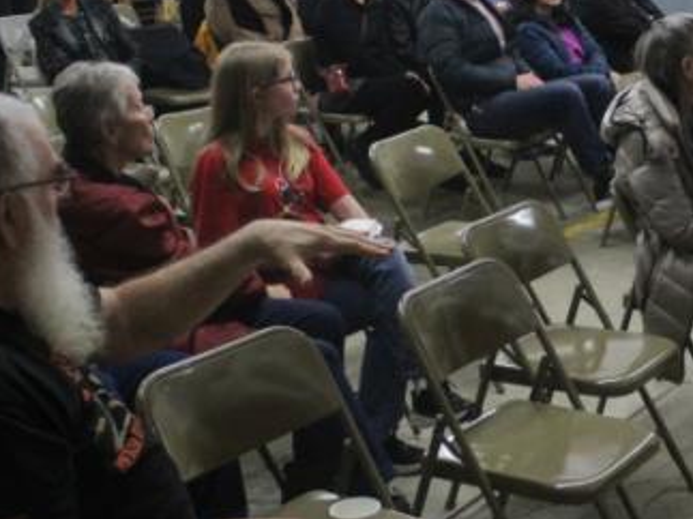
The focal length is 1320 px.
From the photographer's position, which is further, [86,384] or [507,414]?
[507,414]

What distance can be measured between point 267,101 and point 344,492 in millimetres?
1265

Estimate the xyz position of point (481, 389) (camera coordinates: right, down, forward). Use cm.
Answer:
(33, 32, 327)

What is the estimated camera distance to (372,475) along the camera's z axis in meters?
2.57

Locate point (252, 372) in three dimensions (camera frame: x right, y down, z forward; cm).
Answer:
(-17, 21, 251)

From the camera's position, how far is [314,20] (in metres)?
6.54

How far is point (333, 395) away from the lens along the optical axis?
2593 millimetres

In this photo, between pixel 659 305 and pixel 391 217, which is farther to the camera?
pixel 391 217

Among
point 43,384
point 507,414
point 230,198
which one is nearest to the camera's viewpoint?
point 43,384

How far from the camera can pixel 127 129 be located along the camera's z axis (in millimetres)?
3232

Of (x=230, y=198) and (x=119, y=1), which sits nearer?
(x=230, y=198)

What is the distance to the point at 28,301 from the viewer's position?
1.76 m

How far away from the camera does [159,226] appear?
321 cm

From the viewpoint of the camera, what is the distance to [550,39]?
640 centimetres

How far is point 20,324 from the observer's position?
1.77 metres

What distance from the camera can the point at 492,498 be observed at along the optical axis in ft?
8.86

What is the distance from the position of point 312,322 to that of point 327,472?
1.73 feet

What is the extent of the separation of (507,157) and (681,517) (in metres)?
3.94

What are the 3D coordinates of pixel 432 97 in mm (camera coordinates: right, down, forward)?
(406, -770, 6285)

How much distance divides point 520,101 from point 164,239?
2982 millimetres

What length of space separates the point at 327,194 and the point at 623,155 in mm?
849

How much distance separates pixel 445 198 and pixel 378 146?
7.36ft

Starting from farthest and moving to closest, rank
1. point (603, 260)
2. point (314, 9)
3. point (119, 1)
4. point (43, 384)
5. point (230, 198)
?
point (119, 1), point (314, 9), point (603, 260), point (230, 198), point (43, 384)
